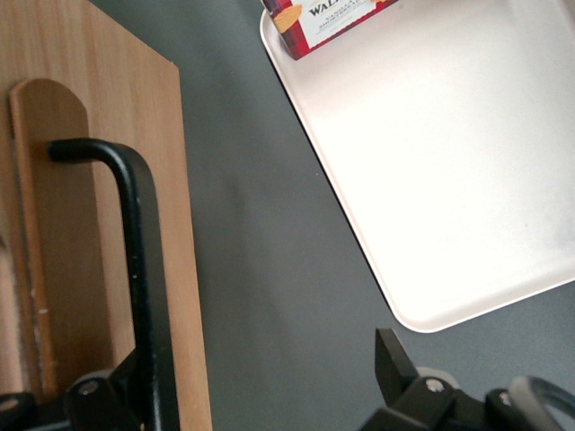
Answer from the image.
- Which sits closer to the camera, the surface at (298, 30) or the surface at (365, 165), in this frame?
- The surface at (298, 30)
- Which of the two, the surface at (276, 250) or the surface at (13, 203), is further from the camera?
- The surface at (276, 250)
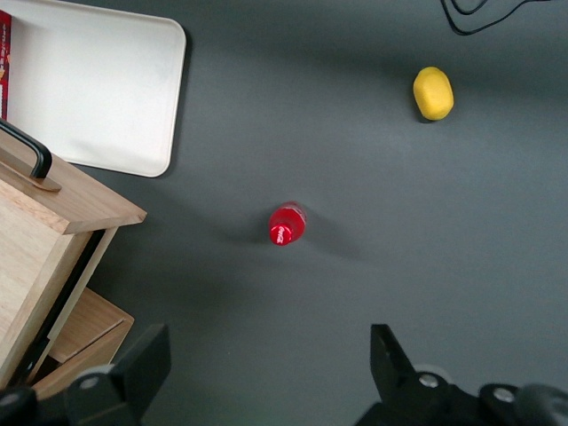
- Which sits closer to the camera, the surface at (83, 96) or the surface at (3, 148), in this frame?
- The surface at (3, 148)
